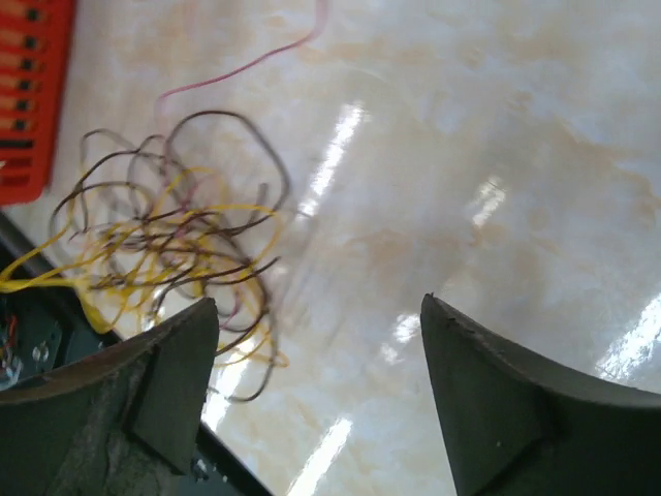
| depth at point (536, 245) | 18 cm |
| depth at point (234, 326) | 26 cm |
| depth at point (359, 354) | 22 cm |
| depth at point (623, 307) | 16 cm |
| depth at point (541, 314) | 18 cm |
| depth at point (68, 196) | 33 cm |
